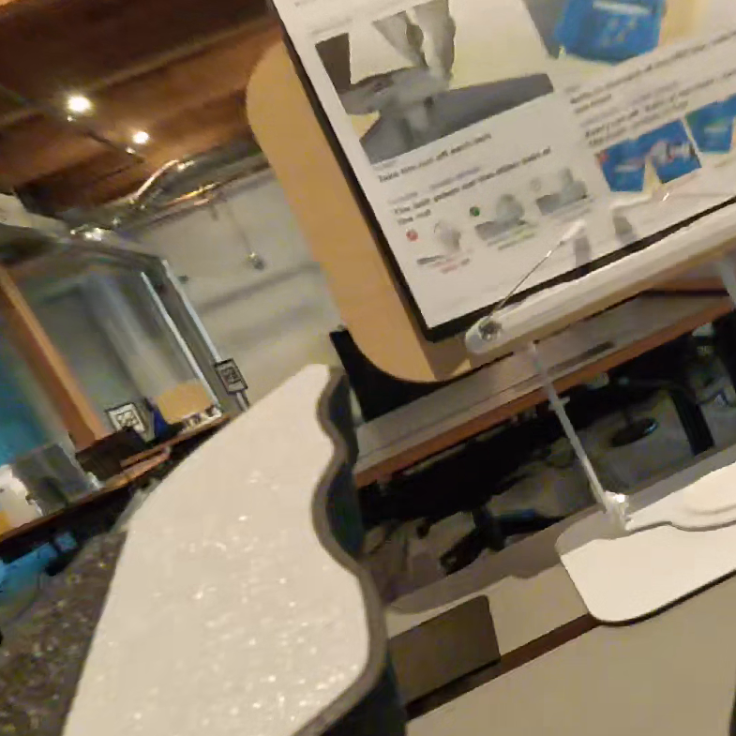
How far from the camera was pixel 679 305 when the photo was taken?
1.738 m

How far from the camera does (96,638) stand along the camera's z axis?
8.4 centimetres

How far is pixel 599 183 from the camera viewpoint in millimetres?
469

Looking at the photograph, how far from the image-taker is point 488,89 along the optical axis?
19.23 inches

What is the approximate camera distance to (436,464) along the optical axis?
6.613 ft

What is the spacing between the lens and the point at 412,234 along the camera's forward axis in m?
0.481

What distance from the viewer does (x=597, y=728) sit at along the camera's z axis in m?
0.293

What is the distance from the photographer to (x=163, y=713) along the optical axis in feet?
0.242
